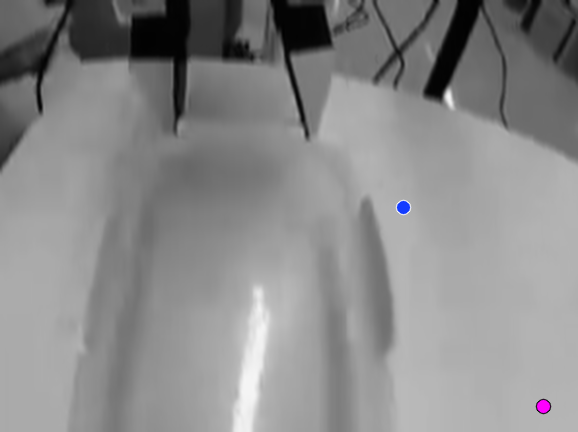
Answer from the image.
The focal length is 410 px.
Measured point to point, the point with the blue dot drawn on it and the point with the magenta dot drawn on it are 15 centimetres apart.
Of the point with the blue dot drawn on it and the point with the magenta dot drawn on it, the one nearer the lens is the point with the magenta dot drawn on it.
